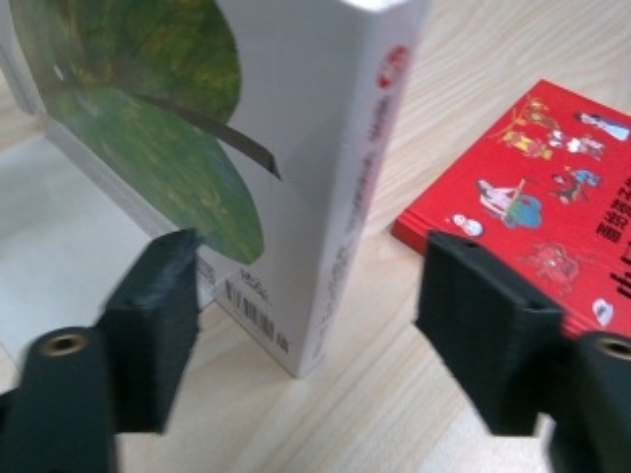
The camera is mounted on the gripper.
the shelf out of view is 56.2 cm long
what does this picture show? a black gripper is open over a light wood surface, with a white book standing up and a red book lying flat nearby.
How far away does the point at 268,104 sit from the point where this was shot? 8.4 cm
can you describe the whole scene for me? a white book with big green leaf-like shapes on its cover stands upright on a pale wood-grain surface, between the two black fingers of a gripper. to the right, a red book with small colorful illustrations lies flat. there's also a plain whitish surface or sheet on the left.
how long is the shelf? 56.2 cm
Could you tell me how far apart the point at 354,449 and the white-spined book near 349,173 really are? 10.0 cm
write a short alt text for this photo open black gripper around an upright white book, with a red illustrated book beside it.
